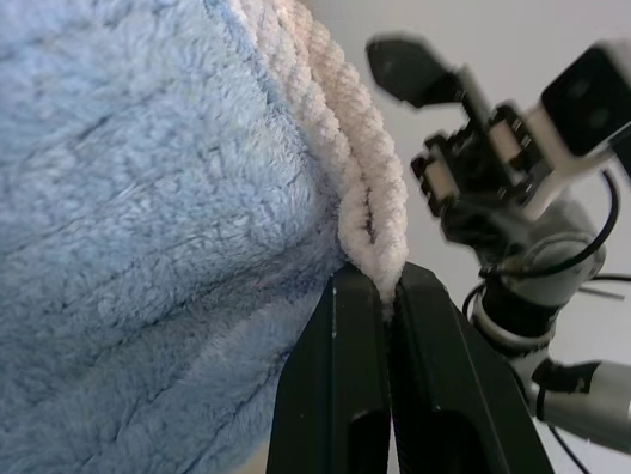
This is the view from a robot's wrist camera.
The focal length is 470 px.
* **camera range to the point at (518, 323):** 35.4 centimetres
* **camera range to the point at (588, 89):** 20.0 centimetres
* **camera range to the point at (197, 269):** 8.8 centimetres
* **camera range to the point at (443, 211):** 23.1 centimetres
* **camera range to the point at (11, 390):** 8.2 centimetres
